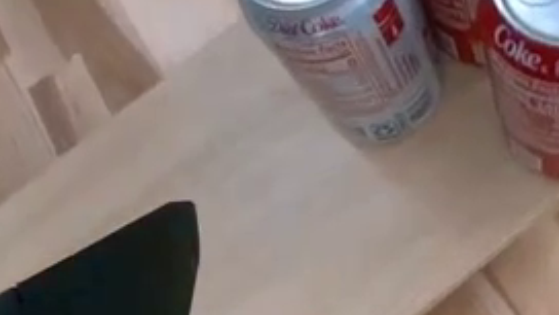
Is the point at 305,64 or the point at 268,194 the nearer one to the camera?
the point at 305,64

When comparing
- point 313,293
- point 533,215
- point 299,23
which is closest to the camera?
point 299,23

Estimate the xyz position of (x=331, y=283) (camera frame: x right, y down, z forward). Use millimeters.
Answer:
(26, 59, 321)

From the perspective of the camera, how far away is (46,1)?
1.722ft

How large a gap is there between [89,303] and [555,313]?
0.962 ft

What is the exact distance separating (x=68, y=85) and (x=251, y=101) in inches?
6.85

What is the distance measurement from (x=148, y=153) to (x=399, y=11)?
0.19 metres

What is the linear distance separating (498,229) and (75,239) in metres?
0.23

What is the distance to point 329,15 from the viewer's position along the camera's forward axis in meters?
0.23

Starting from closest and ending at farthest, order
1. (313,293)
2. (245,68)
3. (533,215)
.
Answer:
(533,215) < (313,293) < (245,68)

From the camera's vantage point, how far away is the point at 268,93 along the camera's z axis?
370 mm

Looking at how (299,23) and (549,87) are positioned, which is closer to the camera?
(549,87)

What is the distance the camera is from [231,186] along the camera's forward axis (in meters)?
0.36

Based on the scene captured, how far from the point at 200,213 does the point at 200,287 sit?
1.51 inches

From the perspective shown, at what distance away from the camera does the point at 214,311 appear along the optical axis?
0.34m

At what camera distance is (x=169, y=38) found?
0.47m

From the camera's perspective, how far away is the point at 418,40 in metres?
0.27

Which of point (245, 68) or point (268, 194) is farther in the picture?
point (245, 68)

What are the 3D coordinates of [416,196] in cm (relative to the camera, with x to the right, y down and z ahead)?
(6.7, 1.9, 31.8)

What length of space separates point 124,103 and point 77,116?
3.6 cm

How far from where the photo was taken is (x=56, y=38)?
0.51 metres

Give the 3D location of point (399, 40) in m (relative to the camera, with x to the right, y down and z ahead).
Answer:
(0.048, -0.046, 0.258)

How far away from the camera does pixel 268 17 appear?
241mm
